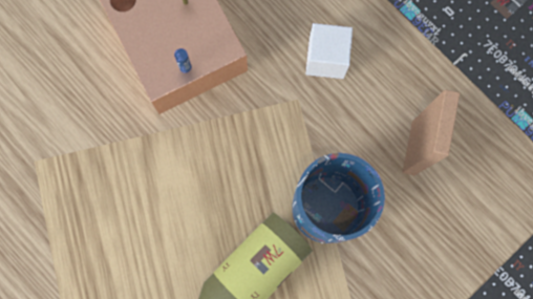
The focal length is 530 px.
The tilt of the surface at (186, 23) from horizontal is 0 degrees.
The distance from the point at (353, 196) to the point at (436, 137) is 11.4 centimeters.
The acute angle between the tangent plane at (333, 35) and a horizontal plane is 0 degrees.
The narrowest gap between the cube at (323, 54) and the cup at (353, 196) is 10.2 centimeters.
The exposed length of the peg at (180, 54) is 3.0 centimeters.
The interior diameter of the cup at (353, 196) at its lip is 6.6 centimeters.
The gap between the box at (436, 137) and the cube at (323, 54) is 8.4 centimeters.
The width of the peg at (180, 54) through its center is 1.2 centimeters.
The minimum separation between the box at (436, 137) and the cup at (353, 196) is 4.9 centimeters.
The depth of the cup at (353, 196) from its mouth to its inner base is 9.0 centimeters.
